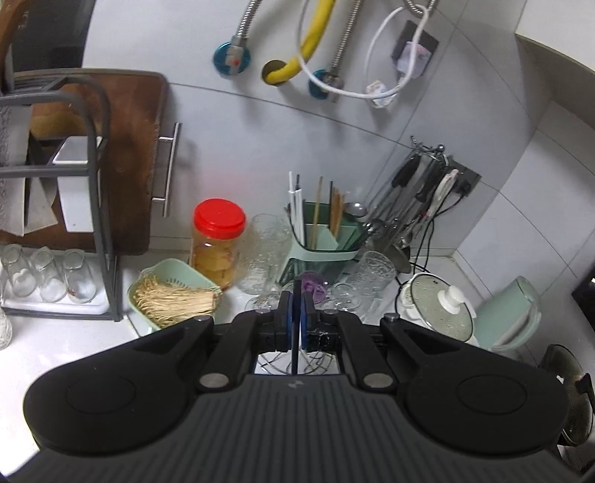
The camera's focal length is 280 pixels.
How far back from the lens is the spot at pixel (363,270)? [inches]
Roughly 21.0 in.
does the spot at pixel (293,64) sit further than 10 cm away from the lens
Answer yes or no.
yes
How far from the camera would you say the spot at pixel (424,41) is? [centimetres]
I'd say 39.0 cm.
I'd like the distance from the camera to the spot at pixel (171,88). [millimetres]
About 348 mm from the camera.
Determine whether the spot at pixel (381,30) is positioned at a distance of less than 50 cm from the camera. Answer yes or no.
yes
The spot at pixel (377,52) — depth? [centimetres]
Depth: 40.4 cm.
